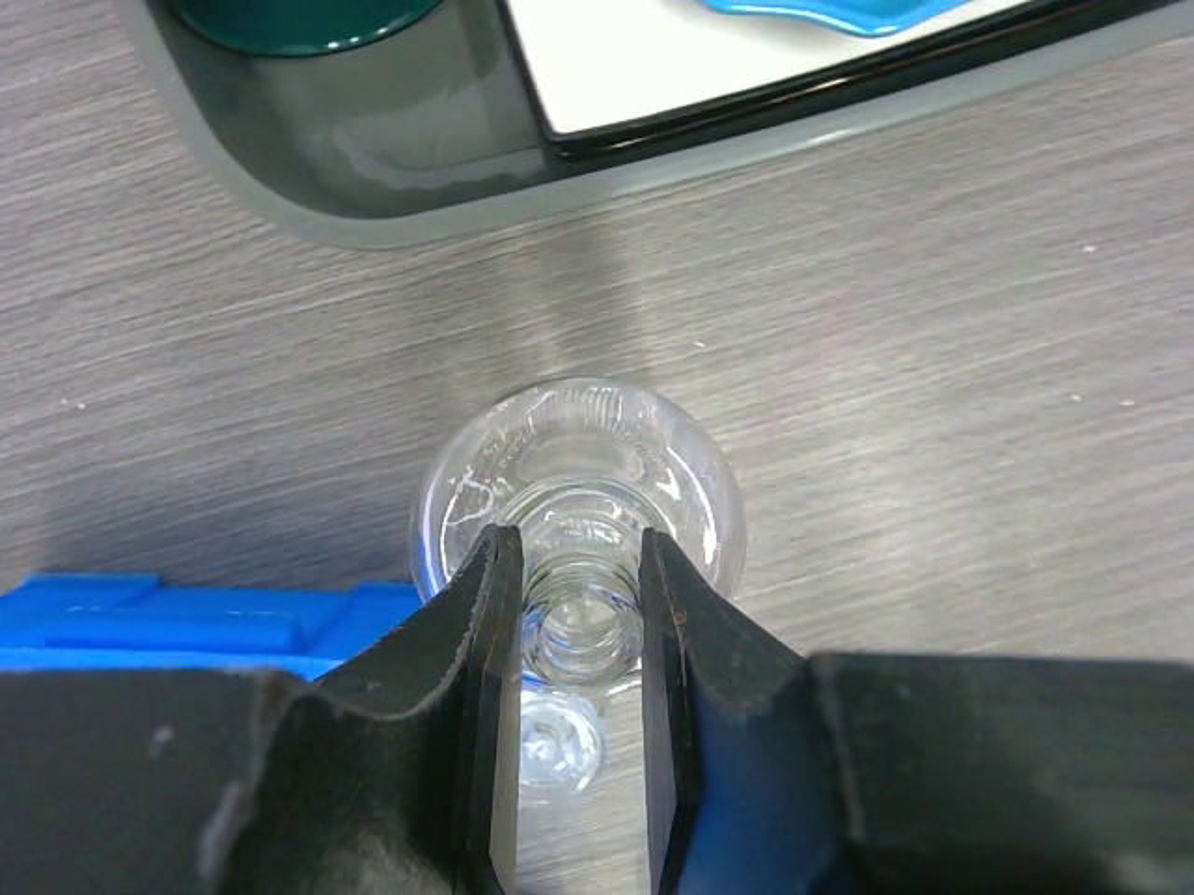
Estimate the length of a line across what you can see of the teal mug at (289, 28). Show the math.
Actual size ≈ 6.6 cm
Edge pixels: (193, 28), (402, 28)
Size in pixels = 402 − 193 = 209 px
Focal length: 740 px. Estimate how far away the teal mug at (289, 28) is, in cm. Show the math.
Distance = focal length × actual size ÷ size in pixels = 740 × 6.6 ÷ 209 = 23.4 cm
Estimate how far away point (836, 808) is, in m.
0.039
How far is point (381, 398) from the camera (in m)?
0.284
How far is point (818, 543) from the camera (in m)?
0.298
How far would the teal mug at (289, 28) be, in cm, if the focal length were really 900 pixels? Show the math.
Distance = focal length × actual size ÷ size in pixels = 900 × 6.6 ÷ 209 = 28.4 cm
